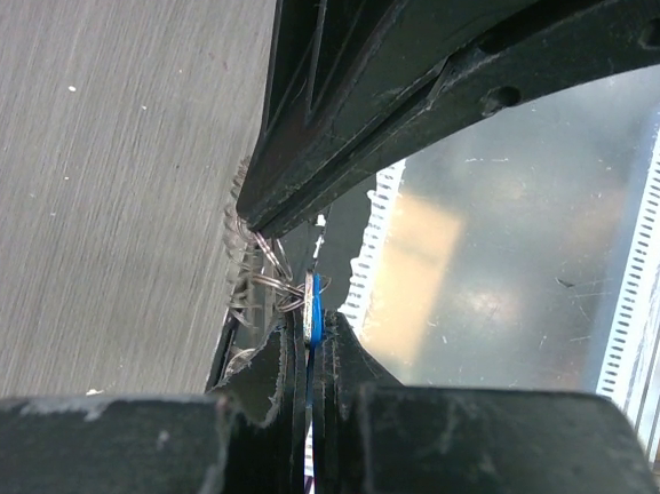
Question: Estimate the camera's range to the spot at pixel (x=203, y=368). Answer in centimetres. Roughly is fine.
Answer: 43

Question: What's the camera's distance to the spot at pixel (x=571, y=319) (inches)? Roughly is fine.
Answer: 22

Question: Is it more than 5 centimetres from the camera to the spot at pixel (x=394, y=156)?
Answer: yep

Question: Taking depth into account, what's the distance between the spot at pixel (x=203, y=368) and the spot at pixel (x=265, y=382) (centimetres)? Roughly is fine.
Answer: 38

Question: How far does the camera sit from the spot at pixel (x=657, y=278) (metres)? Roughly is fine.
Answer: 0.60

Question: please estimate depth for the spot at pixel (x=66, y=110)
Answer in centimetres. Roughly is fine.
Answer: 40

